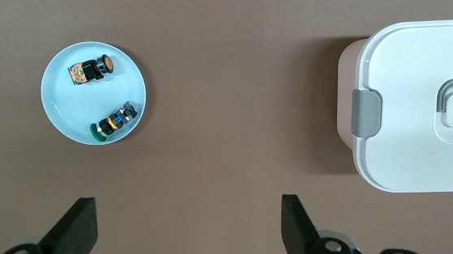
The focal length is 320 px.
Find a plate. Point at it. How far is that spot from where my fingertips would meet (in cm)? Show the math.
Where the fingertips would meet: at (191, 202), depth ≈ 16.4 cm
Plate: at (72, 106), depth ≈ 56.7 cm
Ahead = object depth - fingertip depth = 56.7 - 16.4 = 40.3 cm
Right of the fingertips ≈ -24.0 cm
Down from the fingertips ≈ -2.1 cm
Distance = √(ahead² + right² + down²) = √(40.3² + (-24.0)² + (-2.1)²) = 47.0 cm
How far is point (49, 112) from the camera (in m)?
0.556
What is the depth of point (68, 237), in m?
0.121
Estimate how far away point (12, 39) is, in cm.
55.4
